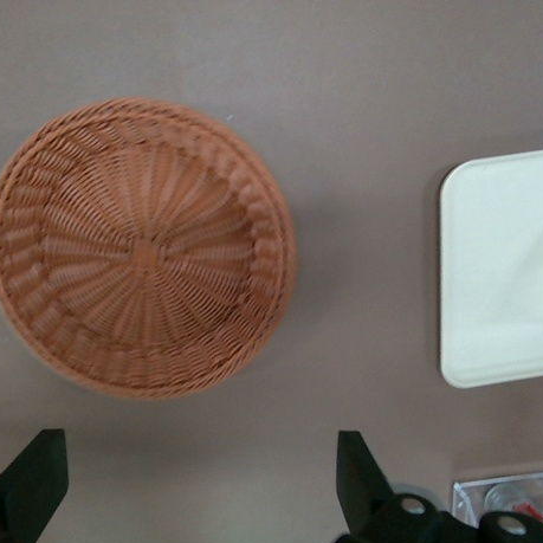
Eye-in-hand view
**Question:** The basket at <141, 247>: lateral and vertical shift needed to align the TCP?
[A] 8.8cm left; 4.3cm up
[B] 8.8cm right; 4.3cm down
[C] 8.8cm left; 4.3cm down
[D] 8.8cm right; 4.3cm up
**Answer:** A

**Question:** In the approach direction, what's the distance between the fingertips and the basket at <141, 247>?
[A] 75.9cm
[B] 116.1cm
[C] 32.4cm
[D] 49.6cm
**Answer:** C

